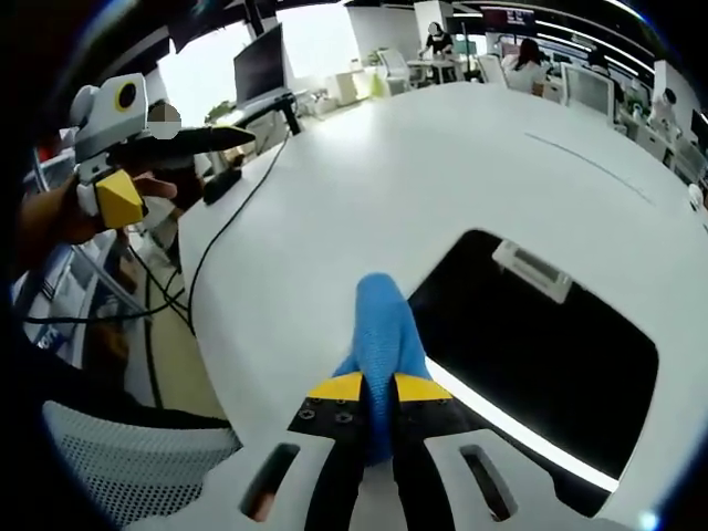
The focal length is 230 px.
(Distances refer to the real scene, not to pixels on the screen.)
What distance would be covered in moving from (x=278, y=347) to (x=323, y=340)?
3.8 centimetres

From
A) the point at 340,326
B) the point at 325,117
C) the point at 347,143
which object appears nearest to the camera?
the point at 340,326

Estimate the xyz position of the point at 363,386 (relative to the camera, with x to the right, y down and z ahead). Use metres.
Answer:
(-0.001, 0.051, 0.095)

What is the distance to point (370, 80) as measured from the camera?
9.898ft

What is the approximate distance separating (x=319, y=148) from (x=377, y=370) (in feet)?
1.334

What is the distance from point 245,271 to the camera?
223mm

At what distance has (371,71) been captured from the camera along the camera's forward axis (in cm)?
277.6

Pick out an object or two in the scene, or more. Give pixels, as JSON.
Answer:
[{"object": "dark mirror", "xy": [542, 355]}]

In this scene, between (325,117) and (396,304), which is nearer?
(396,304)

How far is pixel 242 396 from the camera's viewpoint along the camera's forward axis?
0.142 m

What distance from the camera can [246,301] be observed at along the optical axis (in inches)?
7.79

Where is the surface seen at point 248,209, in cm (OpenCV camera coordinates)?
(-17.5, -9.1, 30.7)

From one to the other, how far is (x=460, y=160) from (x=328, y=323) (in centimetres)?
25.9

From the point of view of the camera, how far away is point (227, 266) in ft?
0.780

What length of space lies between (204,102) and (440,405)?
408.9 centimetres

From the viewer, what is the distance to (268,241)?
244 millimetres

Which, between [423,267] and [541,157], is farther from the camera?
[541,157]

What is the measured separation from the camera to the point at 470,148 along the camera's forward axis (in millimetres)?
287
